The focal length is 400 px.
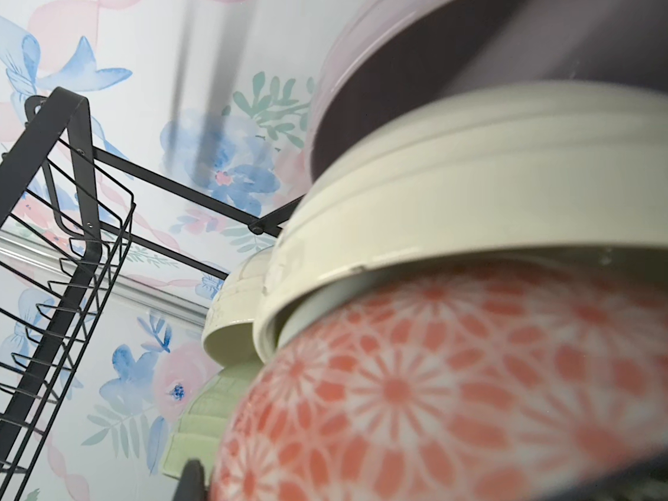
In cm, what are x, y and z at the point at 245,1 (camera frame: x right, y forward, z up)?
(-6.1, 27.0, 16.0)

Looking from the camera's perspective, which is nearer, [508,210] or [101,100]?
[508,210]

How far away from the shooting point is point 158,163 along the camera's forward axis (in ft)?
1.346

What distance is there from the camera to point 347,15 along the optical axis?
274 millimetres

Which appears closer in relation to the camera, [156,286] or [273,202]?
[273,202]

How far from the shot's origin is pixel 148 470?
598 mm

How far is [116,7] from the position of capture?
0.906 feet

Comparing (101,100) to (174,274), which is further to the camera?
(174,274)

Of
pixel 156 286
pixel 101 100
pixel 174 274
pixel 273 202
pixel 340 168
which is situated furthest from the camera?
pixel 156 286

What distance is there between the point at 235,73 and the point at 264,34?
0.041 m

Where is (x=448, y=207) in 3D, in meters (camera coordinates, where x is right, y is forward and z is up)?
(0.019, 0.081, 0.007)

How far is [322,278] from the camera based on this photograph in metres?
0.083

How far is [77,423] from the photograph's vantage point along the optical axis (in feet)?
1.861

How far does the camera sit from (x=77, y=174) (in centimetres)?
24.8

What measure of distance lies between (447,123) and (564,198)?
0.092 feet

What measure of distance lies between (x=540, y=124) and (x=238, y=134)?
315mm

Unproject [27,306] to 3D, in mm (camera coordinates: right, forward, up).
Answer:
(-543, 595, -94)

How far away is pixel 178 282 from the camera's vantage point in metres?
0.657

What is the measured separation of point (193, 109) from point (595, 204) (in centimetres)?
33.8

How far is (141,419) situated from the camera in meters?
0.619

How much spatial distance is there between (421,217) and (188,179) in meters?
0.394

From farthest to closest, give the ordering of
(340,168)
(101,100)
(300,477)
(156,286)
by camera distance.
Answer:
1. (156,286)
2. (101,100)
3. (340,168)
4. (300,477)

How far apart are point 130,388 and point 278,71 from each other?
1.866 ft
